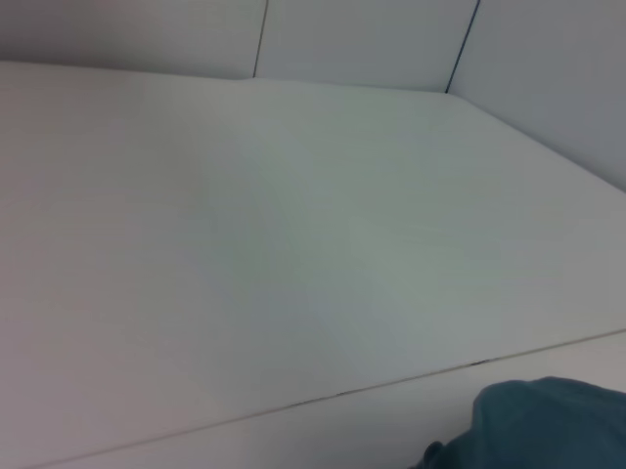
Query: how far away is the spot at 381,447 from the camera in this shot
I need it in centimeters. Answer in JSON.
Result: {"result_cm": 32.4}
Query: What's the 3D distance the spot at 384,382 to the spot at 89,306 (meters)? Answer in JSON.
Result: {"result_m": 0.189}
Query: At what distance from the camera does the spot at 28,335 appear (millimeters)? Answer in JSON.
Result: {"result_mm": 339}
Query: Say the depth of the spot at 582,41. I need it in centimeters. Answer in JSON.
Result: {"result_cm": 86.2}
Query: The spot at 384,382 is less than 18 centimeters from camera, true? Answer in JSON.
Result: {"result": false}
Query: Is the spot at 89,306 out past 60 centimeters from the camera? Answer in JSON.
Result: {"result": false}
